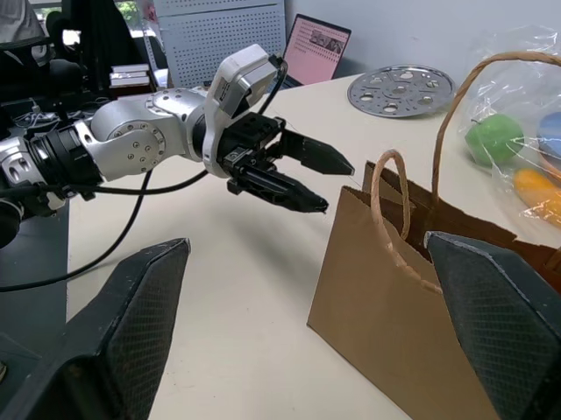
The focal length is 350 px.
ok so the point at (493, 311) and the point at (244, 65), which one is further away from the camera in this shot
the point at (244, 65)
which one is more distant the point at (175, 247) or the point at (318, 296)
the point at (318, 296)
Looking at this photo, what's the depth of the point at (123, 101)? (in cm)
29.8 cm
